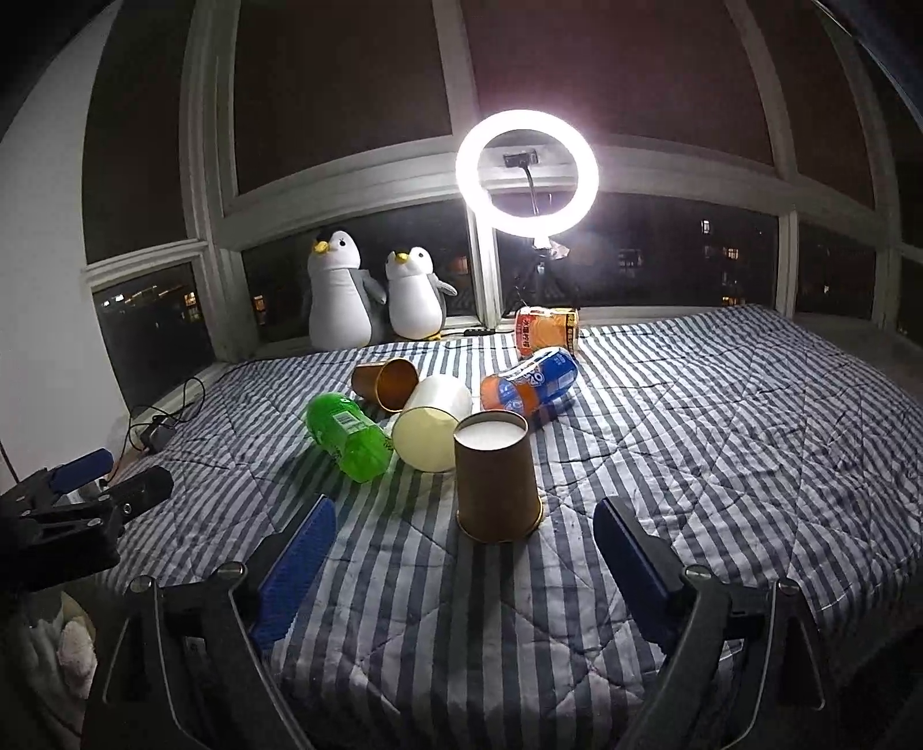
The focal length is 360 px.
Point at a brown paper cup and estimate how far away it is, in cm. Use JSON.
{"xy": [495, 472], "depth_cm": 24.2}
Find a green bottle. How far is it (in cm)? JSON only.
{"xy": [338, 426], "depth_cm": 35.0}
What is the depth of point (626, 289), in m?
0.795
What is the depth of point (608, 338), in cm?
64.4
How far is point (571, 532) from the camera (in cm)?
26.3
